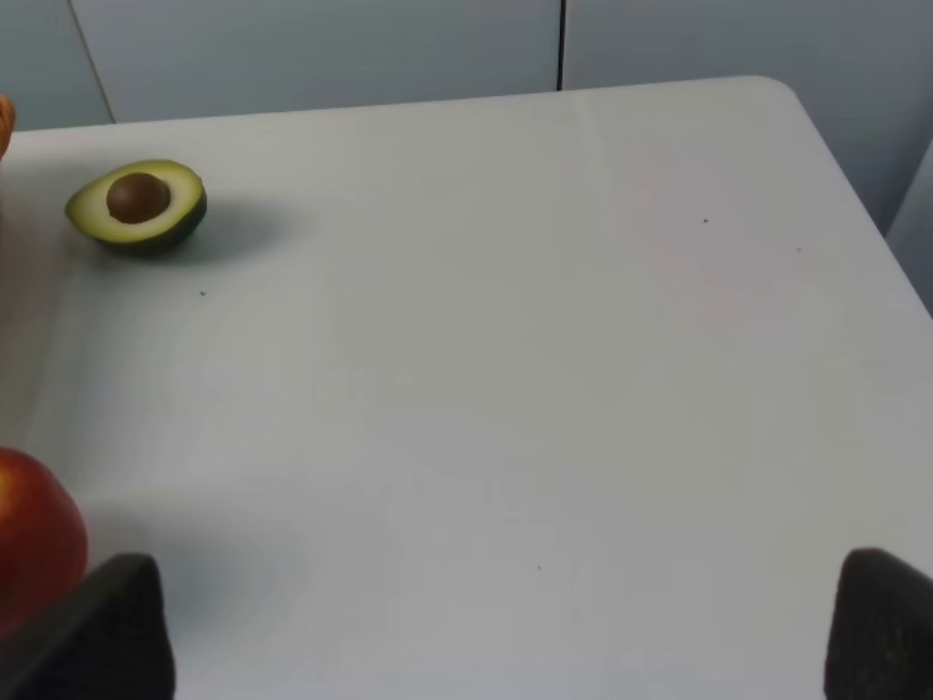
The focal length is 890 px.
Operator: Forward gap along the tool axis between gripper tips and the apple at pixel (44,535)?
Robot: 21.2 centimeters or so.
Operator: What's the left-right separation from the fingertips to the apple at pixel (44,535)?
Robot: Approximately 16.8 centimeters left.
